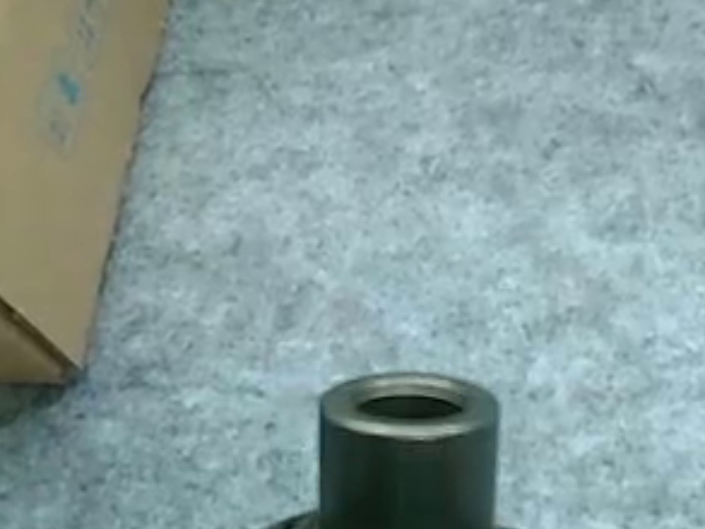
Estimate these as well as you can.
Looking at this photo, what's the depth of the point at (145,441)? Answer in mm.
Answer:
Roughly 201 mm from the viewpoint.
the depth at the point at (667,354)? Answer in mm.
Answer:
I'd say 181 mm.
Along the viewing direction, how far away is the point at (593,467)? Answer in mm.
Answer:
I'd say 174 mm.
